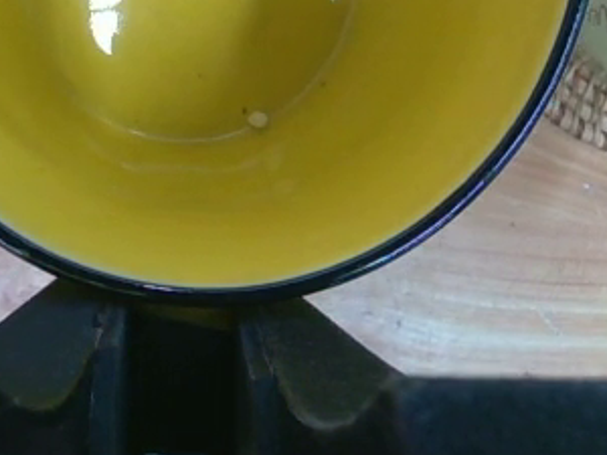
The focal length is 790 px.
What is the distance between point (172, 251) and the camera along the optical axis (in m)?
0.104

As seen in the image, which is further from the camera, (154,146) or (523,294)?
(523,294)

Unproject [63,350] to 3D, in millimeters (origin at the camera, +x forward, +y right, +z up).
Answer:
(83, -25, -13)

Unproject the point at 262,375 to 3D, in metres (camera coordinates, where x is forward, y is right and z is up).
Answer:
(0.083, -0.004, -0.015)

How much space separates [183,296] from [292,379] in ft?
0.074

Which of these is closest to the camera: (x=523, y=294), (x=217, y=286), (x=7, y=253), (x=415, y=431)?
(x=415, y=431)

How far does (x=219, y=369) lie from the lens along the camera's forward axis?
106mm

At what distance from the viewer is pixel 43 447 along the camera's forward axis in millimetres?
63

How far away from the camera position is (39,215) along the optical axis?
0.323ft

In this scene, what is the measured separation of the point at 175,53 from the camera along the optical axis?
0.138m

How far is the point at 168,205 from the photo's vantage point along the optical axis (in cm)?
11.8

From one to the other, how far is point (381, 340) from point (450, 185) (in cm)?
14.2

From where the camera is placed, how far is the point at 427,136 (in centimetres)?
11.1

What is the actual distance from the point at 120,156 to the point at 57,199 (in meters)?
0.025

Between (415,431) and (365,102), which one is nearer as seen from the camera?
(415,431)

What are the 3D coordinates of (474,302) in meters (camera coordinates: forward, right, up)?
(0.241, 0.048, -0.021)

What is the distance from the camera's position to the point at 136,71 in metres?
0.137

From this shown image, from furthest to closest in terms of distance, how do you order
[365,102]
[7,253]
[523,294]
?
1. [523,294]
2. [7,253]
3. [365,102]

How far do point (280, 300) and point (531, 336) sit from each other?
16.3 centimetres

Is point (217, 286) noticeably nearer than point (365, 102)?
Yes

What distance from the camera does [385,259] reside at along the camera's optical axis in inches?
3.88

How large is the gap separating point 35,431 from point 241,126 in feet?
0.294

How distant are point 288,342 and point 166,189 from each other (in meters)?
0.041
